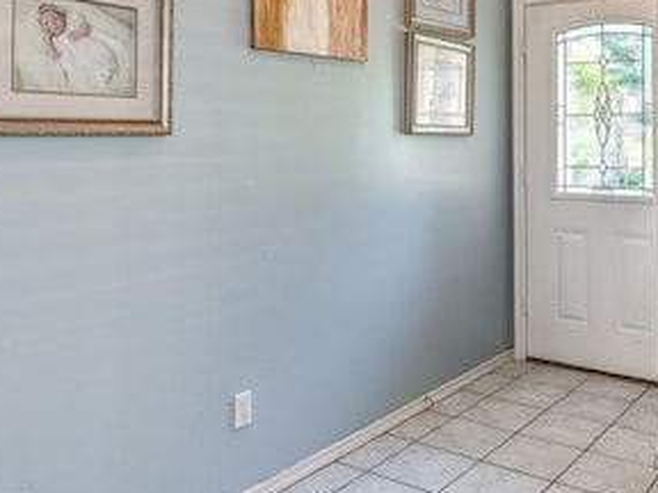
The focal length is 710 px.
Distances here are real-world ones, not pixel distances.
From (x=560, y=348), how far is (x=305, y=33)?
7.77 feet

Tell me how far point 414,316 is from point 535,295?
1.00 metres

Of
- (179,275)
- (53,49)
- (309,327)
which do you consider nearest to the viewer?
(53,49)

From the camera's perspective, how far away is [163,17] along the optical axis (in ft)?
7.14

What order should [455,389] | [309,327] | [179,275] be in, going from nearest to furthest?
1. [179,275]
2. [309,327]
3. [455,389]

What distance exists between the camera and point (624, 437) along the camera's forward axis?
3046 millimetres

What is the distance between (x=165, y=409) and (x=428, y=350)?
147 cm

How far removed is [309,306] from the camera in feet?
9.39

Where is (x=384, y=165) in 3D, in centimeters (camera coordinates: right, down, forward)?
(25, -36, 313)

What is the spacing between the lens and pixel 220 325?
2545mm

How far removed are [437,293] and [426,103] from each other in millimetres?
934

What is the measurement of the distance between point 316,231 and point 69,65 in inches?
45.1

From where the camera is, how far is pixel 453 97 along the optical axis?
345 cm

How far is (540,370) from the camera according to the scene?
3.94 metres

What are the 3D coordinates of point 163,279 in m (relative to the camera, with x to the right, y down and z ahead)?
(-0.49, 0.09, 2.35)

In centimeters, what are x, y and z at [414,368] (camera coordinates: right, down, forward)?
(42, 56, 344)

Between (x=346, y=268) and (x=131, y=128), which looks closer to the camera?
(x=131, y=128)

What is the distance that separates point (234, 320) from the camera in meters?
2.59

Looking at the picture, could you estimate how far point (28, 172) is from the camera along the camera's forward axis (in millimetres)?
1989

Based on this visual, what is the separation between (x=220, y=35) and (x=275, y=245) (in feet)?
2.55

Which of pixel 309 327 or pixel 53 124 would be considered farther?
pixel 309 327

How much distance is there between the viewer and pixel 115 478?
2.31 metres

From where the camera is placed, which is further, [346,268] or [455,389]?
[455,389]
